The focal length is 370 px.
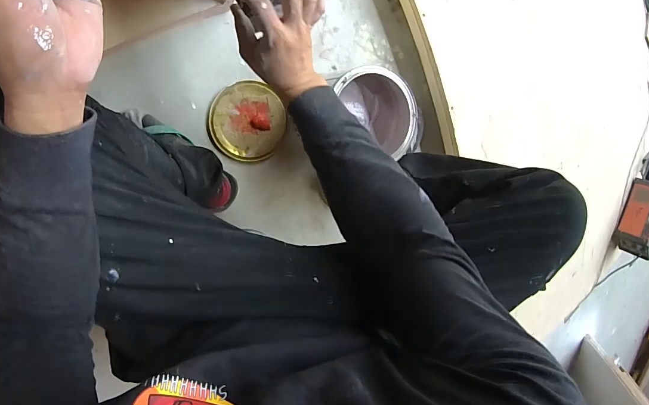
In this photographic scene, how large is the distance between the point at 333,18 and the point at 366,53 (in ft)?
0.33

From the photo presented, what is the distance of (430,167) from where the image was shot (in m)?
0.60

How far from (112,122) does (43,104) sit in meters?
0.19

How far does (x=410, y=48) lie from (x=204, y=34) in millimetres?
435

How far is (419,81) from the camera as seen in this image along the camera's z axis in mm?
772

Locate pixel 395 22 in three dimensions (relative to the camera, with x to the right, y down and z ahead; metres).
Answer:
(0.171, -0.377, 0.721)

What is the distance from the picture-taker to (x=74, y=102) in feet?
0.58

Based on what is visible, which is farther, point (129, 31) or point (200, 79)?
point (200, 79)

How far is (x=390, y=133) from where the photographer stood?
64.5 cm

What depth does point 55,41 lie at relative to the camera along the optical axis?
13.4 centimetres

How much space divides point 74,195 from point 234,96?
486mm

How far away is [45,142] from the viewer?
16.7cm

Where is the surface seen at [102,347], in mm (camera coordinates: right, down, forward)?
(-278, 205, 397)

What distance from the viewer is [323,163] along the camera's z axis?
43.3cm

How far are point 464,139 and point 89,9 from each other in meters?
0.75

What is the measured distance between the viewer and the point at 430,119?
804mm

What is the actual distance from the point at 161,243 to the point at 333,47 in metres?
0.54

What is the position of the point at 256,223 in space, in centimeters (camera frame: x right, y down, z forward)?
(-13.4, 4.2, 72.8)

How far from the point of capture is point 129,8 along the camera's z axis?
0.51 m
